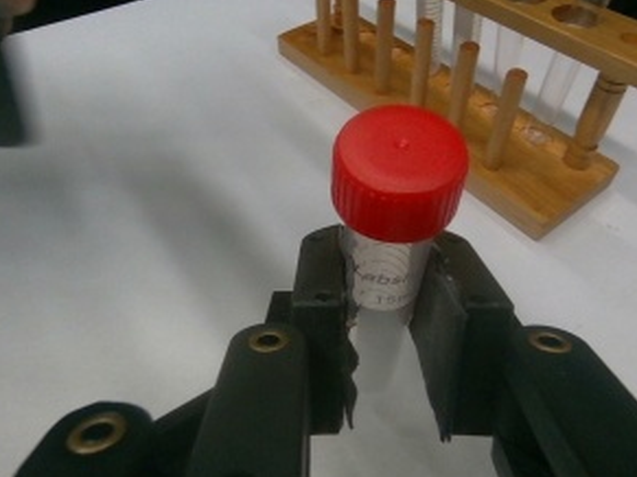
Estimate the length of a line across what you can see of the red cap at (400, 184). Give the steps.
True span: about 1.9 cm
Opposite edges: (400, 106), (400, 241)
Span in pixels = 241 - 106 = 135 px
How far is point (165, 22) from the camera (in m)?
0.400
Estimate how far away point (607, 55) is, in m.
0.202
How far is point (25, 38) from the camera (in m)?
0.387
